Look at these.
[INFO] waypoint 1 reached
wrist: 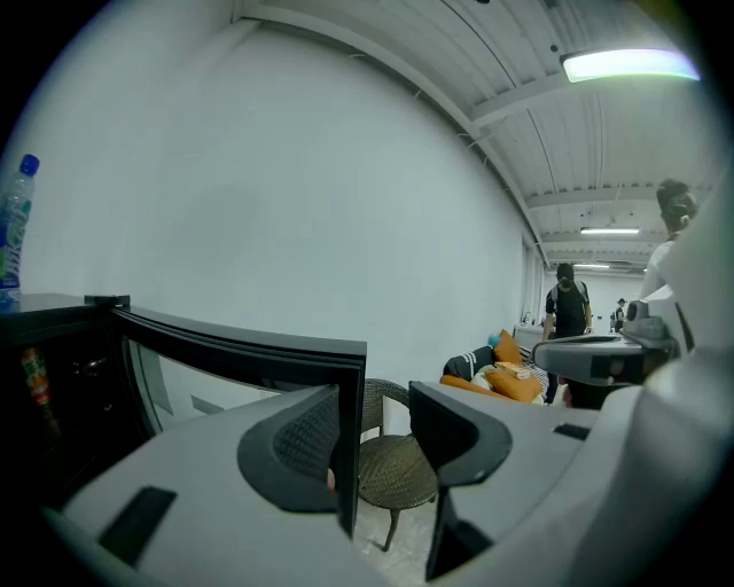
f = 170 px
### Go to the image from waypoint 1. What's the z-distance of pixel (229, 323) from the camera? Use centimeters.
49.5 cm.

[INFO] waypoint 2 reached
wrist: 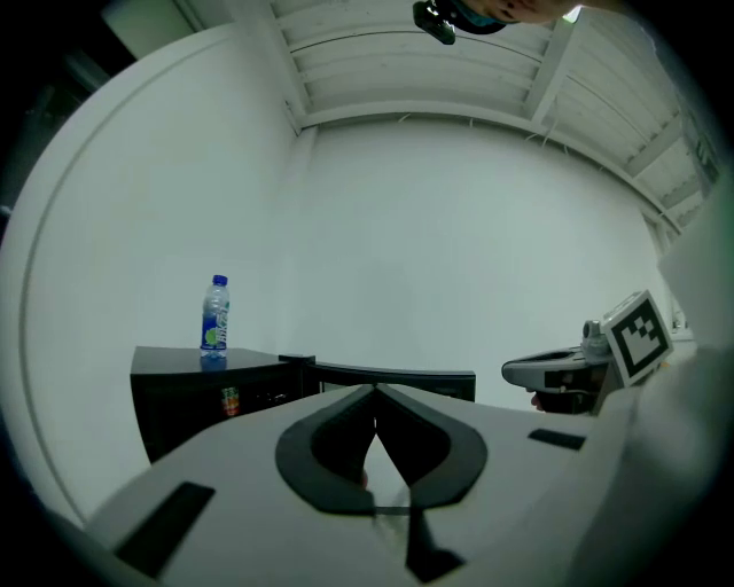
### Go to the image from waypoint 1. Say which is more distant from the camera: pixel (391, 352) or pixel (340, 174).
Pixel (391, 352).

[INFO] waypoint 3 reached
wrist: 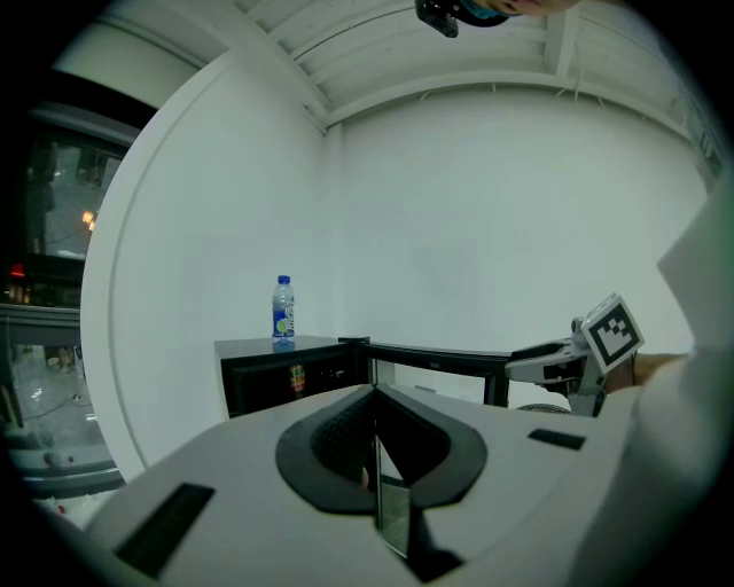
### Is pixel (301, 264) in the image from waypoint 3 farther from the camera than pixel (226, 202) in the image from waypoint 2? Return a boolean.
True

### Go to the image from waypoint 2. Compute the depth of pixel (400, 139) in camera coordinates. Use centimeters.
101.4 cm.

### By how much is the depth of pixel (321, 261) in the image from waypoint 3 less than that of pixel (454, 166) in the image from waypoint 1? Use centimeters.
17.6 cm.

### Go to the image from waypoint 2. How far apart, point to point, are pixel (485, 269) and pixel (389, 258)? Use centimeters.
48.2 cm.

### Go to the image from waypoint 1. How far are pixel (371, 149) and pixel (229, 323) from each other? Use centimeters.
101.7 cm.

